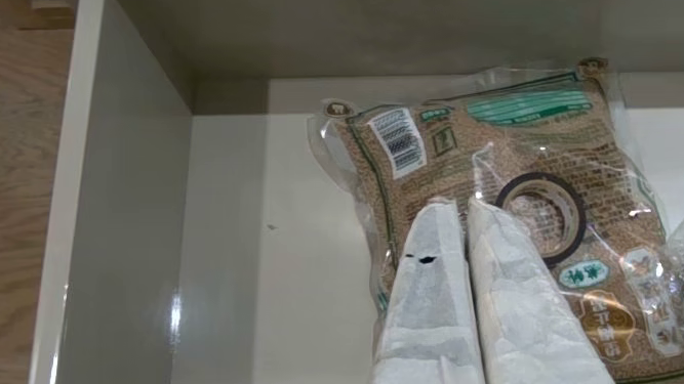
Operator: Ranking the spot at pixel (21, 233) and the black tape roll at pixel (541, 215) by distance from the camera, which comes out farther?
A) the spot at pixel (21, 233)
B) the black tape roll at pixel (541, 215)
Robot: A
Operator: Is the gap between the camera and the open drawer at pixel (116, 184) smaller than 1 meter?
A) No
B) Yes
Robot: B
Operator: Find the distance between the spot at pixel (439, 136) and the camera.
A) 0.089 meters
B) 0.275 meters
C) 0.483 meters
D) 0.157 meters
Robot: C
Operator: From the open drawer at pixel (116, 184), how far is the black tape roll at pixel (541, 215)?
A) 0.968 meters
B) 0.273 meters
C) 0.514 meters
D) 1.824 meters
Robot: B
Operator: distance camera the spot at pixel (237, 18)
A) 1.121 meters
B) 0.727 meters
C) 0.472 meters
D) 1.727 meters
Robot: C
